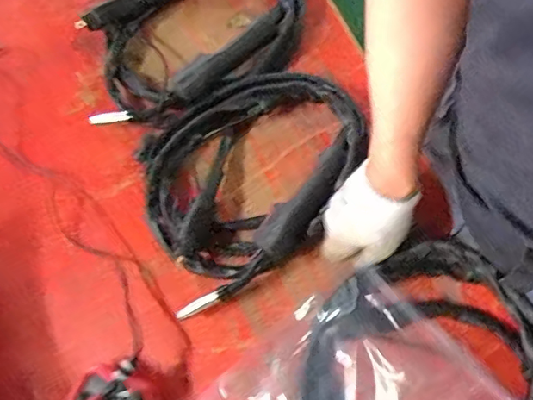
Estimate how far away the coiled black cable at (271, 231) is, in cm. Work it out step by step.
Edges: (155, 237), (359, 108)
Real span ~ 30.4 cm
Span in the image = sqrt((359 - 155)**2 + (237 - 108)**2) = 241 px
Focal length ~ 520 px
Depth = focal length * real span / span in the image = 520 * 30.4 / 241 = 65.6 cm
